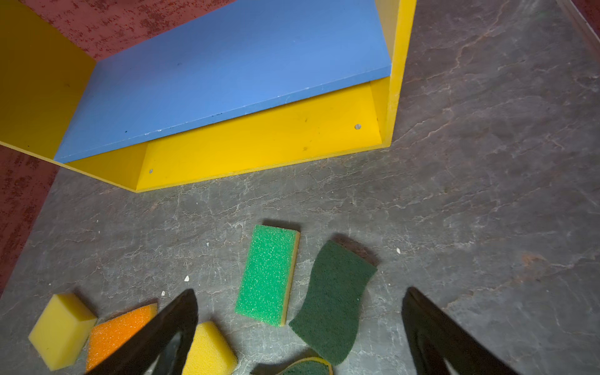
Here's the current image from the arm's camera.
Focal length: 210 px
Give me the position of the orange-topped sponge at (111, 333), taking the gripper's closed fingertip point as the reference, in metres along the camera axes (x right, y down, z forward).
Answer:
[-0.289, 0.172, 0.236]
